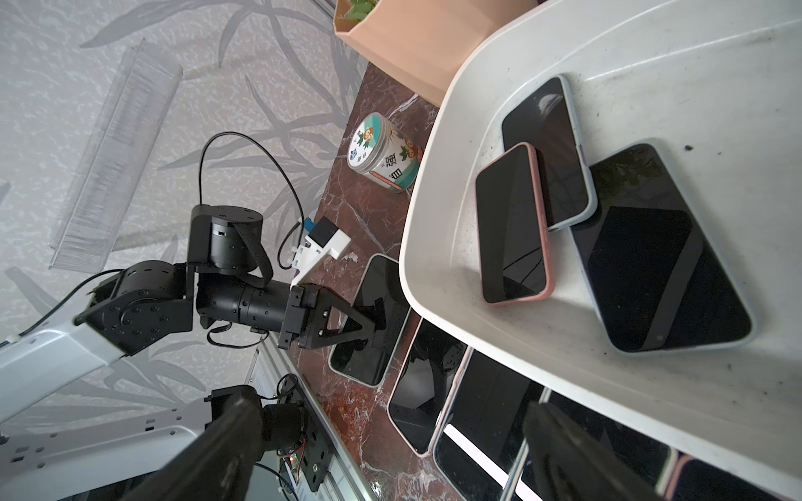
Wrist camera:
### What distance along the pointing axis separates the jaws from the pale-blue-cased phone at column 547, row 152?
The fingertips would come level with the pale-blue-cased phone at column 547, row 152 after a forward move of 0.218 meters.

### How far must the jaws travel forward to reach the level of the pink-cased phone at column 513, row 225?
The remaining forward travel before the fingers are even with the pink-cased phone at column 513, row 225 is 0.195 meters.

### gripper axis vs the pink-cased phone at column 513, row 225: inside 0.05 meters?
no

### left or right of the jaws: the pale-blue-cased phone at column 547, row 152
Horizontally, the pale-blue-cased phone at column 547, row 152 is offset from the gripper to the right.

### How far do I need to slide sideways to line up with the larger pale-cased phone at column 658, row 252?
The arm's lateral step to align the jaws with the larger pale-cased phone at column 658, row 252 is 0.188 meters right.

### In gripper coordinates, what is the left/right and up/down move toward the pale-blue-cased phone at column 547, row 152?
To center the pale-blue-cased phone at column 547, row 152 on the tool axis, the gripper moves 0.146 meters right and 0.048 meters up.

